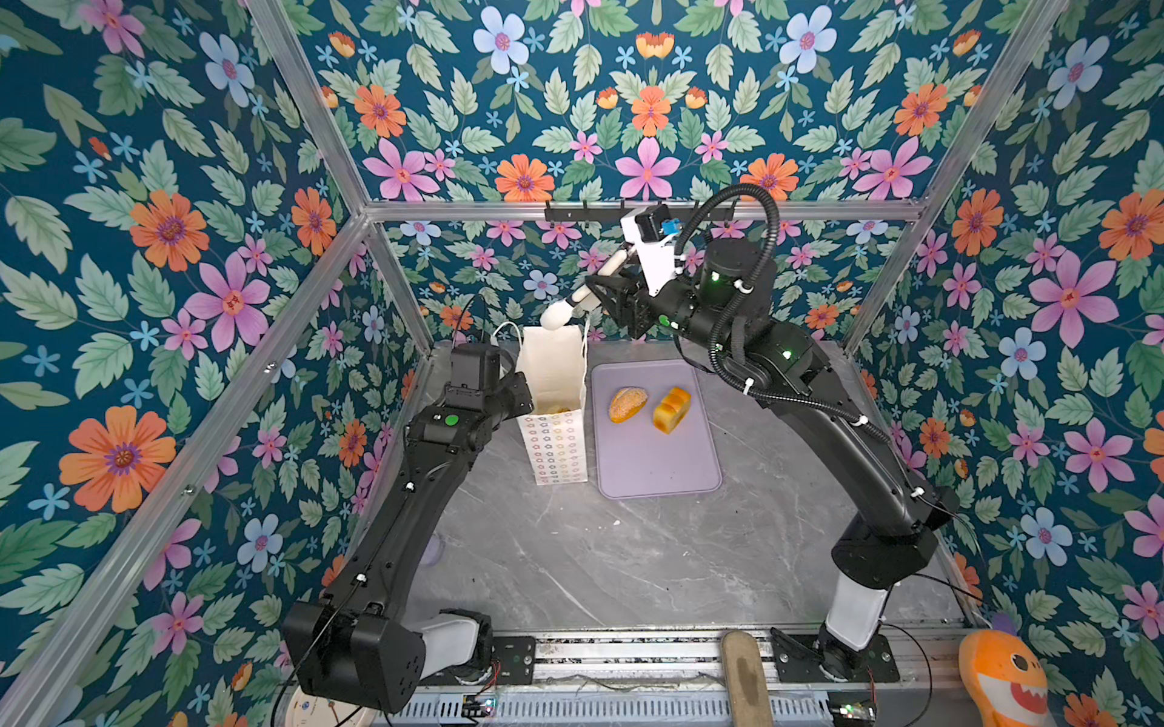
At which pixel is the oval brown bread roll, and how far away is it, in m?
(625, 403), 1.038 m
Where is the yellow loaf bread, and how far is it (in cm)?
(669, 415), 100.1 cm
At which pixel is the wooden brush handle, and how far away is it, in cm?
(749, 697), 69.1 cm
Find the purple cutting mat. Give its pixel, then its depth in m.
(633, 458), 0.998 m
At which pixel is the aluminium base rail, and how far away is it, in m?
(630, 679), 0.744 m
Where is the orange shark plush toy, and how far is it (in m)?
(1006, 678), 0.658 m
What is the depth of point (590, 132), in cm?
83.7
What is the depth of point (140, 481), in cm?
53.6
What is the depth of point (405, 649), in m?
0.434
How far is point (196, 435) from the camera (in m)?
0.585
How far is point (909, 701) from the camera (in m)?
0.723
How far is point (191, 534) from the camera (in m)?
0.604
